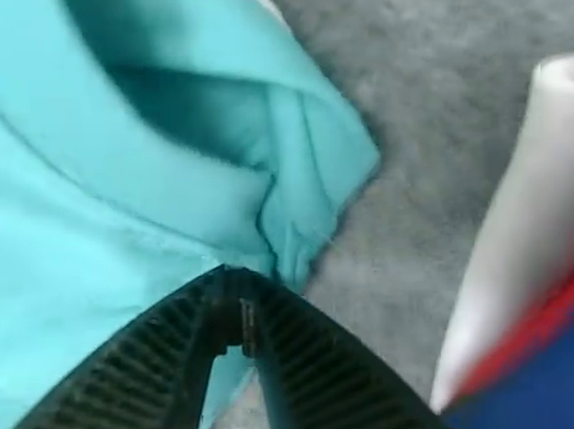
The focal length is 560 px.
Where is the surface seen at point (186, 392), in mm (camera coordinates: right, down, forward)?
(-17, 31, 98)

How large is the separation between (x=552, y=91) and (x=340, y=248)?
5.3 cm

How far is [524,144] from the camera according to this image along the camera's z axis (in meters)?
0.11

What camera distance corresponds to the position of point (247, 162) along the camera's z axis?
0.12 metres

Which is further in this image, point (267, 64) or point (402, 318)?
point (402, 318)

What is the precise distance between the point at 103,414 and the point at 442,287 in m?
0.08

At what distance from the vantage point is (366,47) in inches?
4.05

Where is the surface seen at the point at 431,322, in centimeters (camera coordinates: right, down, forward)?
(3.5, 2.6, 13.9)

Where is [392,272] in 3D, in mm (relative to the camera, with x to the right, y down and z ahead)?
(24, 13, 131)

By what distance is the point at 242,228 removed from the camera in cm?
12.2

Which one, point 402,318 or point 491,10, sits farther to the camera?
point 402,318

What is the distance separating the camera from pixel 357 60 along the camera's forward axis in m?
0.10

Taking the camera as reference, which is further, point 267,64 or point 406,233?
point 406,233

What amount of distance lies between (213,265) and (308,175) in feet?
0.11

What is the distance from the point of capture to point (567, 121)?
100 mm

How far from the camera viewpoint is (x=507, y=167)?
11.5 cm

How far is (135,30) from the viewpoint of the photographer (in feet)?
0.32

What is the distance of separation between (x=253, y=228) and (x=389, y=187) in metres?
0.03

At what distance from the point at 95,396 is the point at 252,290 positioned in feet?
0.14

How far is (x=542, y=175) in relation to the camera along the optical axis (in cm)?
10.6

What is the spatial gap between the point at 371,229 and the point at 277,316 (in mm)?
29
